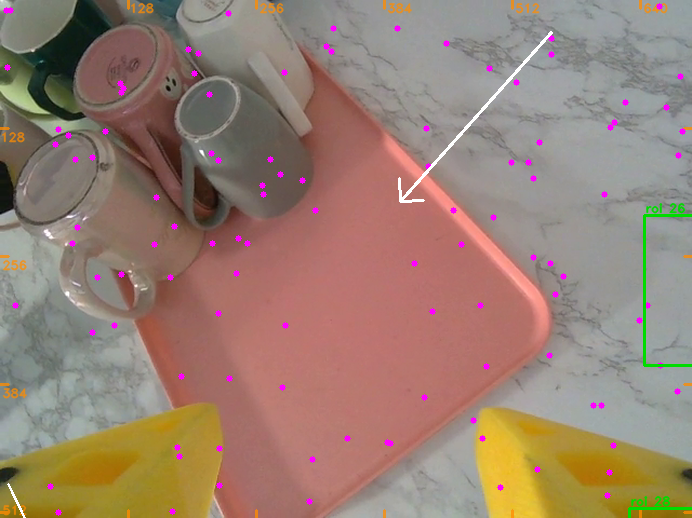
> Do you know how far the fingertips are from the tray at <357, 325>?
Around 227 mm.
